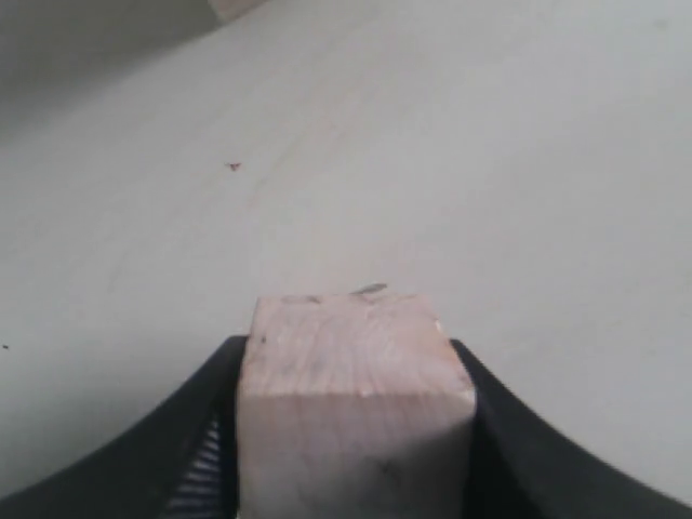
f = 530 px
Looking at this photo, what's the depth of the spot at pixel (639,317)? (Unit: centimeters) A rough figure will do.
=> 18 cm
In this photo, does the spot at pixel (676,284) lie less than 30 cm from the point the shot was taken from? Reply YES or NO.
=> YES
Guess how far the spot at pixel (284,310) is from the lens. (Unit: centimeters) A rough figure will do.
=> 11 cm
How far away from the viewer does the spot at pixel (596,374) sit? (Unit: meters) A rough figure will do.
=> 0.19 m
